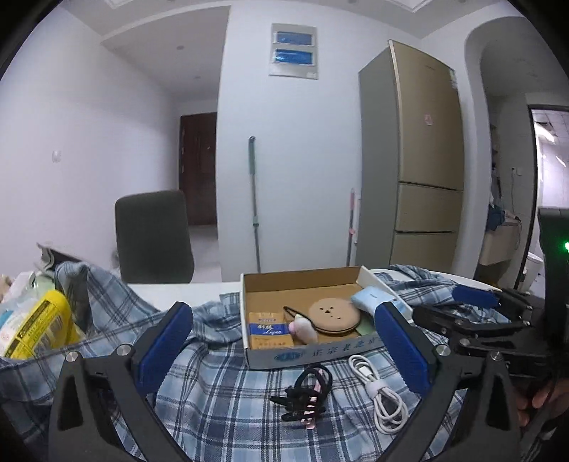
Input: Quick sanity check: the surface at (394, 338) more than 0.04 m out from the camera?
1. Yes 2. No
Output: 1
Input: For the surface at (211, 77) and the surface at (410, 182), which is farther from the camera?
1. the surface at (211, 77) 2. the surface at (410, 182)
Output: 1
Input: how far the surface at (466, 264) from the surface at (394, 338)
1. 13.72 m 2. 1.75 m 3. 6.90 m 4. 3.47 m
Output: 2
